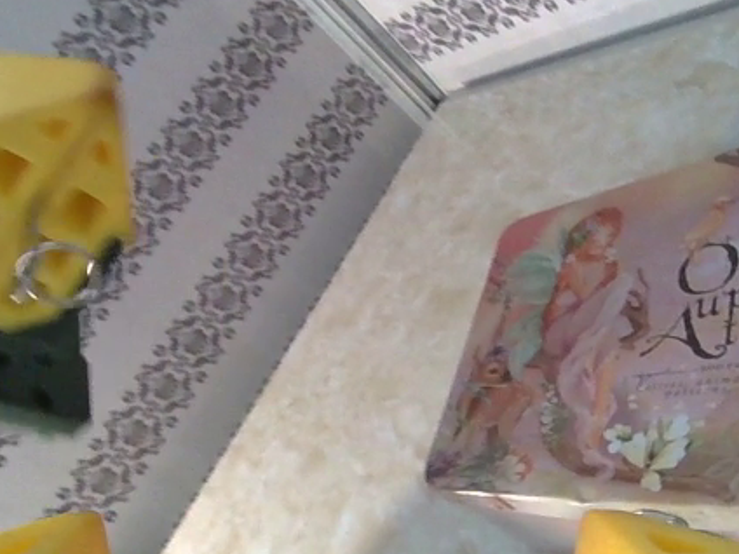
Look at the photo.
Q: I want to know how far the key seen at (60, 269) is from the camera. Report lengths in cm.
A: 16.1 centimeters
Q: How far into the scene is point (574, 263), counting from the camera (cm)?
A: 36.6 centimeters
Q: Could you estimate how far point (652, 263) is from the camera (cm)?
A: 32.9 centimeters
Q: Depth to point (633, 248), please. Report lengths in cm.
A: 34.3 centimeters
Q: How far from the camera would you say point (485, 483) is (cm)?
A: 31.9 centimeters
